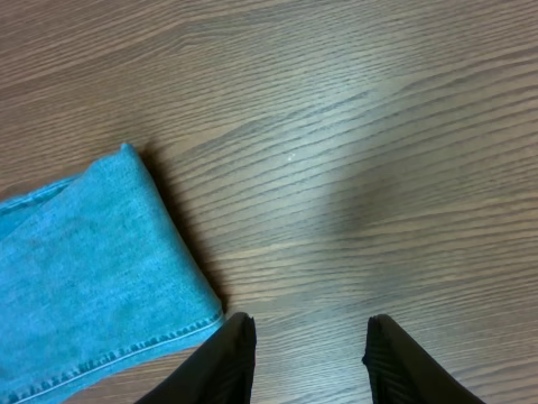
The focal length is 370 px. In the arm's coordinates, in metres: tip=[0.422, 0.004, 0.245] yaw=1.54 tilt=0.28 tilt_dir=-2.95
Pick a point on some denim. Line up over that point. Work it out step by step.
Denim: at (84, 297)
Spot straight below the gripper: (328, 197)
Error right in the image ≈ -0.234 m
Error up in the image ≈ -0.097 m
Image right, in the arm's axes = (cos(yaw), sin(yaw)) = (cos(1.54), sin(1.54)) = (0.031, 1.000)
Image up, in the arm's axes = (-sin(yaw), cos(yaw)) = (-1.000, 0.031)
Move = error right * image right + error up * image up = -0.234 * (0.031, 1.000) + (-0.097) * (-1.000, 0.031) = (0.090, -0.237) m
Goal = tip + move = (0.422, 0.004) + (0.090, -0.237) = (0.512, -0.233) m
Distance to move = sqrt(0.090^2 + (-0.237)^2) = 0.254 m
Lined up before the move (within 0.02 m)? 0.254 >= 0.02, so no
